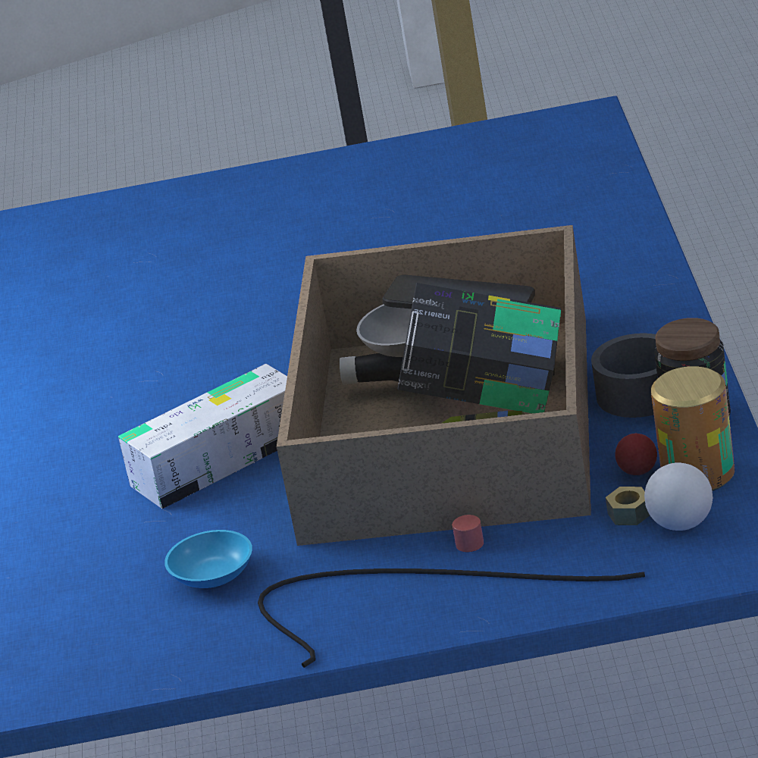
1. Exceeds 0.2 metres in width: the box located at x=205, y=437?
A. Yes
B. No
B.
2. What width must the gripper clear to close on the ball located at x=636, y=454?
A. 0.13 metres
B. 0.07 metres
C. 0.04 metres
C.
3. In three-dimensional space, how far apart are the box located at x=205, y=437 and the ball located at x=636, y=454?
A. 0.28 metres
B. 0.46 metres
C. 0.75 metres
B.
4. What's the distance to the box located at x=205, y=437 from the camera position?
A. 4.68 metres
B. 2.93 metres
B.
